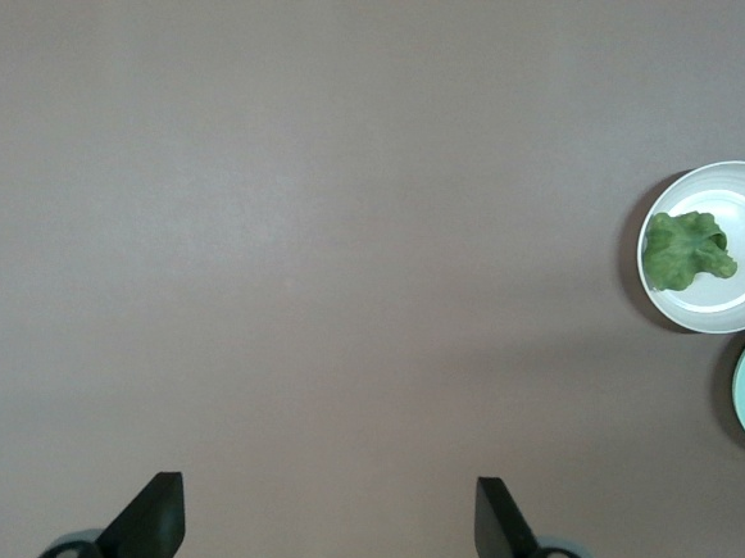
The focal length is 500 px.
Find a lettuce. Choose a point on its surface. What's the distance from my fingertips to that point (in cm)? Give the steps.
Where the fingertips would meet: pixel (330, 501), depth ≈ 16.4 cm
Lettuce: pixel (686, 244), depth ≈ 56.7 cm
Ahead = object depth − fingertip depth = 56.7 − 16.4 = 40.3 cm
Right of the fingertips ≈ 38.4 cm
Down from the fingertips ≈ -14.2 cm
Straight-line distance = √(ahead² + right² + down²) = √(40.3² + 38.4² + (-14.2)²) = 57.4 cm
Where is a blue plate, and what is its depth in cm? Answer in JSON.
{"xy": [744, 398], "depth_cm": 60.0}
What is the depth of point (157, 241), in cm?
62.4
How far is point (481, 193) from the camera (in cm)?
59.9
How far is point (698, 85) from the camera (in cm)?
57.0
